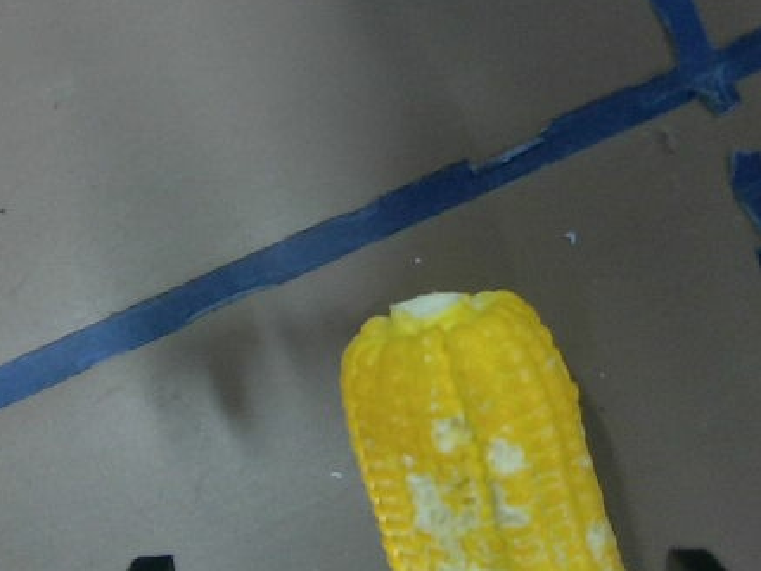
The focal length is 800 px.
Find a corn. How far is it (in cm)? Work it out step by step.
Position in the image: (460, 395)
Edge pixels: (382, 536), (596, 480)
Span in pixels = √((596 − 382)² + (536 − 480)²) = 221 px
Actual span ≈ 4.8 cm
Depth = focal length × actual span ÷ span in pixels = 800 × 4.8 ÷ 221 = 17.4 cm
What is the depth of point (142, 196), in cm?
19.8
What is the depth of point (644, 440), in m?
0.209
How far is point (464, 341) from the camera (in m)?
0.162
